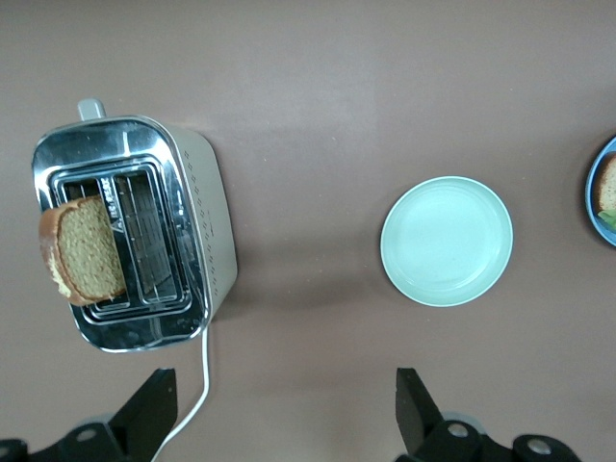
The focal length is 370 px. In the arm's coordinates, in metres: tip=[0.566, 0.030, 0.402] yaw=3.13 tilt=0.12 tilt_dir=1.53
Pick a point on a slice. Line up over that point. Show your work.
Slice: pixel (75, 235)
Spot straight below the gripper: (305, 220)
Error right in the picture ≈ -0.218 m
Error up in the picture ≈ 0.024 m, ignoring height (the point only appears below the landing spot because of the viewpoint)
Picture right, in the arm's axes = (cos(yaw), sin(yaw)) = (cos(3.13), sin(3.13)) = (-1.000, 0.012)
Picture up, in the arm's axes = (-sin(yaw), cos(yaw)) = (-0.012, -1.000)
Move = error right × picture right + error up × picture up = -0.218 × (-1.000, 0.012) + 0.024 × (-0.012, -1.000) = (0.218, -0.027) m
Target = tip + move = (0.566, 0.030) + (0.218, -0.027) = (0.784, 0.003) m
Length of the move = √(0.218² + (-0.027)²) = 0.220 m
Lined up already (within 0.02 m)? 0.220 ≥ 0.02, so no
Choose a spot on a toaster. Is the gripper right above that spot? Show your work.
Toaster: pixel (152, 170)
Spot straight below the gripper: (305, 220)
Error right in the picture ≈ -0.148 m
Error up in the picture ≈ 0.083 m
Picture right, in the arm's axes = (cos(yaw), sin(yaw)) = (cos(3.13), sin(3.13)) = (-1.000, 0.012)
Picture up, in the arm's axes = (-sin(yaw), cos(yaw)) = (-0.012, -1.000)
Move = error right × picture right + error up × picture up = -0.148 × (-1.000, 0.012) + 0.083 × (-0.012, -1.000) = (0.147, -0.085) m
Target = tip + move = (0.566, 0.030) + (0.147, -0.085) = (0.713, -0.055) m
Length of the move = √(0.147² + (-0.085)²) = 0.170 m
Lined up (within 0.02 m)? 0.170 ≥ 0.02, so no
